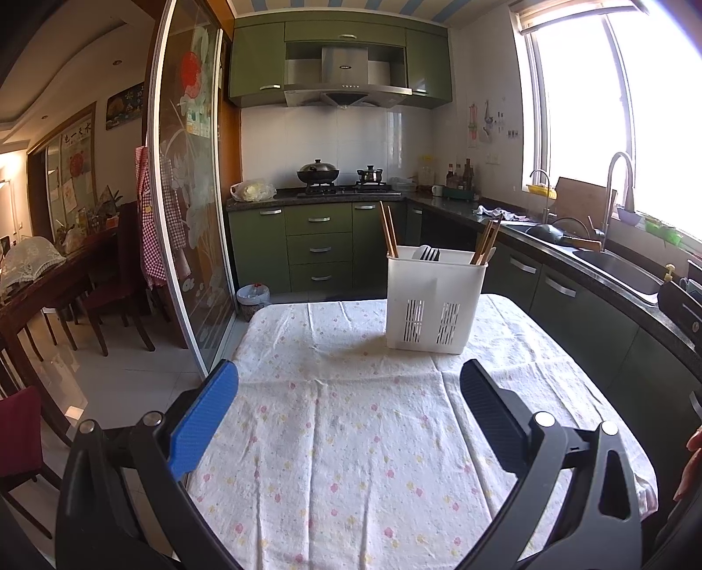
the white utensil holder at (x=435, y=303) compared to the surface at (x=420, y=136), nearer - the white utensil holder at (x=435, y=303)
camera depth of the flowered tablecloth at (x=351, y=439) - 0.3 meters
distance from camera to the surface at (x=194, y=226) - 1.2 meters
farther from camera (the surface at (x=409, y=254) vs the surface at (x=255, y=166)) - the surface at (x=255, y=166)
